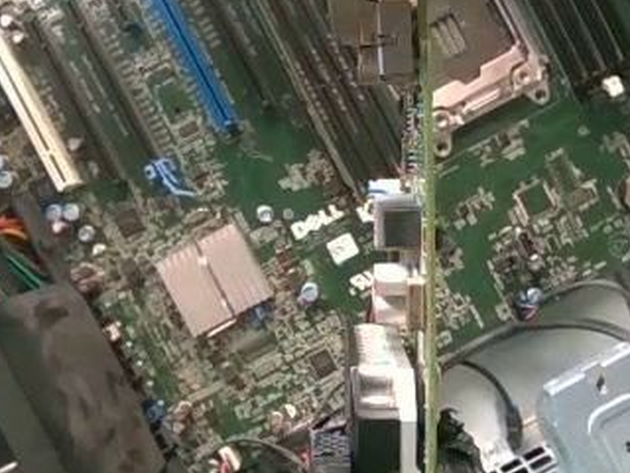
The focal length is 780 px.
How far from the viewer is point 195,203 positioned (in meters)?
0.386

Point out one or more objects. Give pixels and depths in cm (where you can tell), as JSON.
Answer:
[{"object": "motherboard", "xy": [254, 135], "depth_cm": 38.4}, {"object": "gpu", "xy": [404, 312]}]

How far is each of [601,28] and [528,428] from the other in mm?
206

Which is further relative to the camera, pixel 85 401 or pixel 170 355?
pixel 170 355

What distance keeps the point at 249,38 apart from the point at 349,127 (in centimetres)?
6.6

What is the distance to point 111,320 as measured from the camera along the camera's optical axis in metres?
0.390

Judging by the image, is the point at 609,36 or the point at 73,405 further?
the point at 609,36

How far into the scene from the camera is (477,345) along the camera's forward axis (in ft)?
1.266

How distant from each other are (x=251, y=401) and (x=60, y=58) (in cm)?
19.3

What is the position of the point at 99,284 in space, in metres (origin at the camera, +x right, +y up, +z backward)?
(-0.106, -0.024, -0.389)

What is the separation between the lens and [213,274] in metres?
0.383

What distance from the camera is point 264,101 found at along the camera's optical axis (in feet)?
1.245

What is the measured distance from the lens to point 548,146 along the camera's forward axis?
0.382 m

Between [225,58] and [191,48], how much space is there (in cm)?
1.7

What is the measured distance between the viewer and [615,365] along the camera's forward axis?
0.307m

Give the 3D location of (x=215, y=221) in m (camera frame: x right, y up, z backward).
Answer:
(-0.049, 0.007, -0.387)

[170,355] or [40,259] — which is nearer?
[40,259]

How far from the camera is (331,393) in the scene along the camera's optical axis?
385 mm
